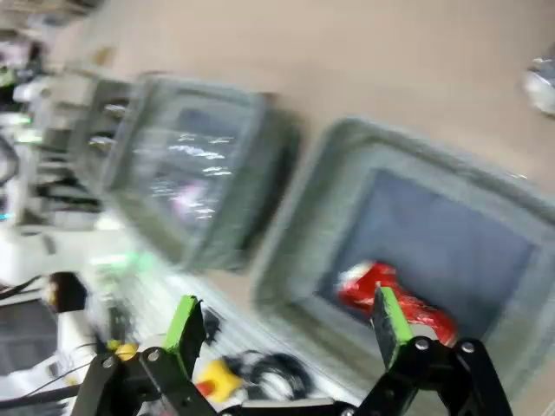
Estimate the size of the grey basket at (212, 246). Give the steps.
Physical size ≈ 22.8 cm
Edge pixels: (156, 251), (228, 87)
Size in the image = √((228 - 156)² + (251 - 87)²) = 179 px
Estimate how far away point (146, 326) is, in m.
0.78
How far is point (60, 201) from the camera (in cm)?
175.2
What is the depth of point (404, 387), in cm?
7.5
